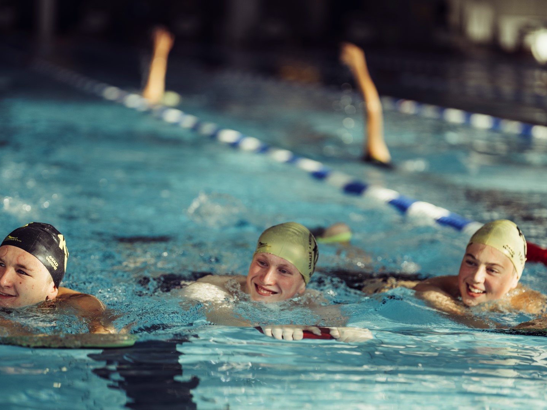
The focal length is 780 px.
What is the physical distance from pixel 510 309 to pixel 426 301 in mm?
386

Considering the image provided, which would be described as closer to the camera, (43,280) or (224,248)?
(43,280)

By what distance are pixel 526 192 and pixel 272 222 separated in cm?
264

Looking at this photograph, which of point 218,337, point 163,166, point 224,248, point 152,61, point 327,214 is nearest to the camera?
point 218,337

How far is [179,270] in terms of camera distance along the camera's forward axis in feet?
14.3

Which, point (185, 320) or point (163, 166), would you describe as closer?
point (185, 320)

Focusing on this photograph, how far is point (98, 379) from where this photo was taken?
270 centimetres

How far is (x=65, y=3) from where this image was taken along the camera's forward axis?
1292 inches

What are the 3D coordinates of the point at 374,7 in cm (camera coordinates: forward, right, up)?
(2879, 370, 725)

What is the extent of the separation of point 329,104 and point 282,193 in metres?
6.63

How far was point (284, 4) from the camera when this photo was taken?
29.6 m

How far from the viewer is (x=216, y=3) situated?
31964 millimetres

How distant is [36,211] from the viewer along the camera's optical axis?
18.1 ft

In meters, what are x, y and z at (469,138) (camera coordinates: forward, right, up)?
(10.04, 2.50, 0.85)

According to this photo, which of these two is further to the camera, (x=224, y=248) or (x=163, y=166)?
(x=163, y=166)

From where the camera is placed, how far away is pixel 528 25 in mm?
26111

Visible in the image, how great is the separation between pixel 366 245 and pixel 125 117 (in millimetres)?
6357

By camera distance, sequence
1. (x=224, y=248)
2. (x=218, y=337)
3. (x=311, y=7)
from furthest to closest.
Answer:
(x=311, y=7)
(x=224, y=248)
(x=218, y=337)

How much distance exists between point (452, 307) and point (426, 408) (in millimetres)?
1008

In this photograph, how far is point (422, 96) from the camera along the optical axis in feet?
46.7

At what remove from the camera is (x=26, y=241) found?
10.2 ft

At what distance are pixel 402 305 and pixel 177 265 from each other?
4.54ft

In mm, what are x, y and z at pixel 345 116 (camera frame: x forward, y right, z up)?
(11832, 1082, 1342)
